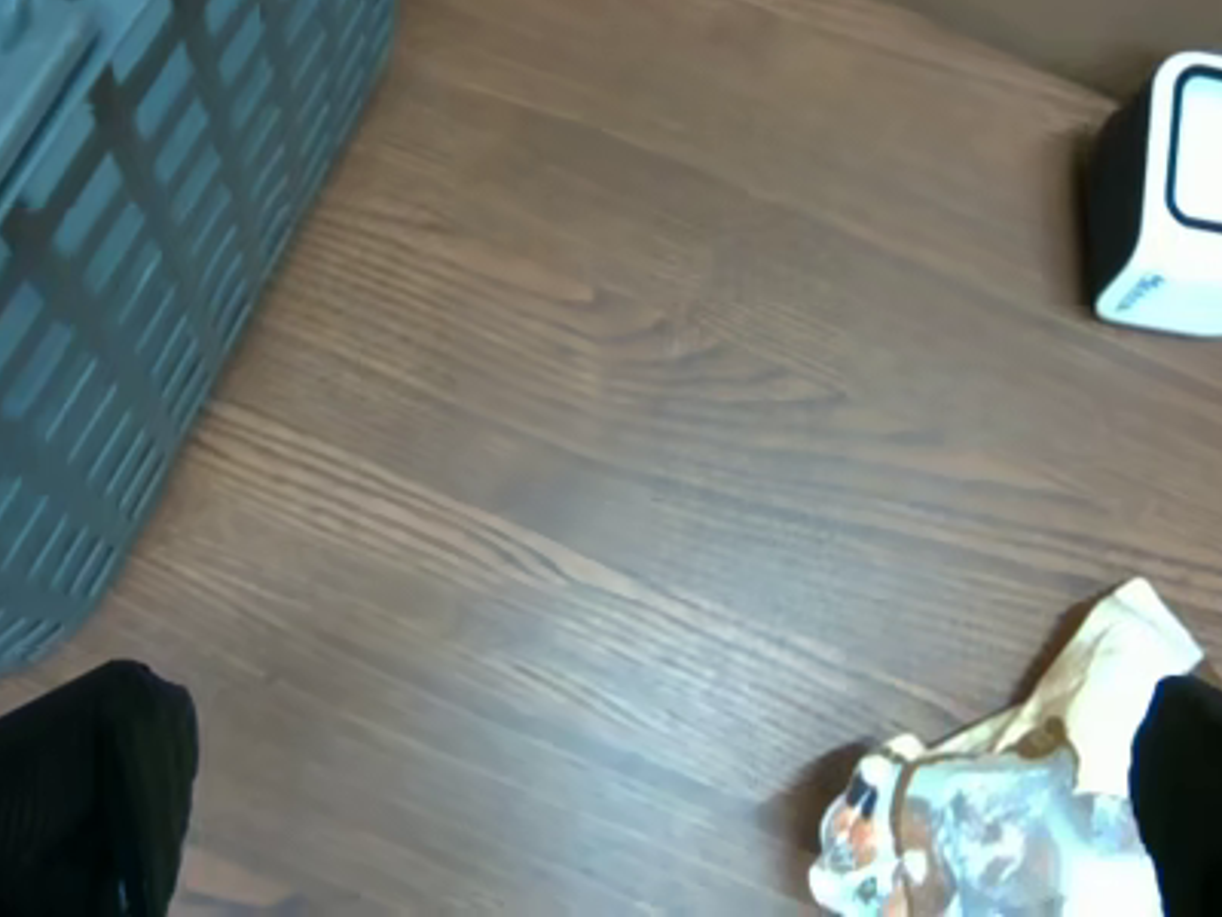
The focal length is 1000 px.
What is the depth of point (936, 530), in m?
0.48
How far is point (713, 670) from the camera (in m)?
0.43
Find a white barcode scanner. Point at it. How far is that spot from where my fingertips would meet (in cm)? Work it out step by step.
Where the fingertips would meet: at (644, 720), depth ≈ 9.5 cm
White barcode scanner: at (1196, 178), depth ≈ 48.9 cm
Forward = object depth − fingertip depth = 48.9 − 9.5 = 39.4 cm
Right of the fingertips ≈ 26.9 cm
Down from the fingertips ≈ -12.8 cm
Distance = √(forward² + right² + down²) = √(39.4² + 26.9² + (-12.8)²) = 49.4 cm
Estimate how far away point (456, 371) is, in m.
0.46
